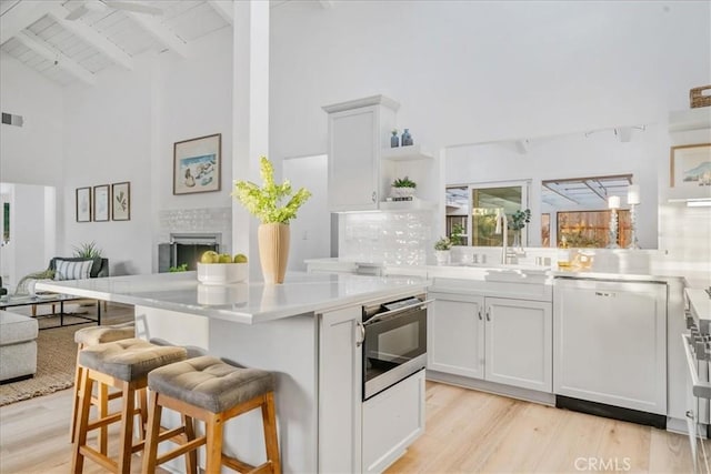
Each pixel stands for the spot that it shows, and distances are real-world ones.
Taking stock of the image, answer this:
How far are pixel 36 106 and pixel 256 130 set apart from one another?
7161mm

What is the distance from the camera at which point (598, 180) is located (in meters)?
5.73

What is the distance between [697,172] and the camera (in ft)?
9.86

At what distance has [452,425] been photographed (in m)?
2.78

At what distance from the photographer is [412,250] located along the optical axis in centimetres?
432

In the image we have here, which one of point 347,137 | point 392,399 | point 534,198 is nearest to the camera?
point 392,399

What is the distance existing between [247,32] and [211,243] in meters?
4.01

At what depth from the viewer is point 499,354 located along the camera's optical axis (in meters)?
3.26

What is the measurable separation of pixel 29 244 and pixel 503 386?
812cm

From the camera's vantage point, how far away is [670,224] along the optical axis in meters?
2.99

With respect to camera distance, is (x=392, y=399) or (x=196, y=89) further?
(x=196, y=89)

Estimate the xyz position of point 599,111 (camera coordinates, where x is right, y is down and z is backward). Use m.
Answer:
(1.85, -0.95, -3.43)

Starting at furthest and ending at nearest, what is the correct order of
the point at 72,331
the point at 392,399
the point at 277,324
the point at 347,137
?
the point at 72,331 > the point at 347,137 > the point at 392,399 > the point at 277,324

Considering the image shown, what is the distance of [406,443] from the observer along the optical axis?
2270 mm

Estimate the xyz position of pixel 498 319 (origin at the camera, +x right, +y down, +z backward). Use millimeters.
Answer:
(1034, 595, -3268)

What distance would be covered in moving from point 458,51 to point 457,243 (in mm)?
1737

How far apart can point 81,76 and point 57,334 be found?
15.6 feet

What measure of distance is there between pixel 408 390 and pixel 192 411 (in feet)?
3.63

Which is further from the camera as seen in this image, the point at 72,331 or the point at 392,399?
the point at 72,331

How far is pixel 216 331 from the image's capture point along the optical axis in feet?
6.61

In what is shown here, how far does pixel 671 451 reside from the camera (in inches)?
97.4

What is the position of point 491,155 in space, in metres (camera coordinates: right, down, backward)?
(1.94, -1.16, -6.43)

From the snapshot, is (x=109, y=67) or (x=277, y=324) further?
(x=109, y=67)
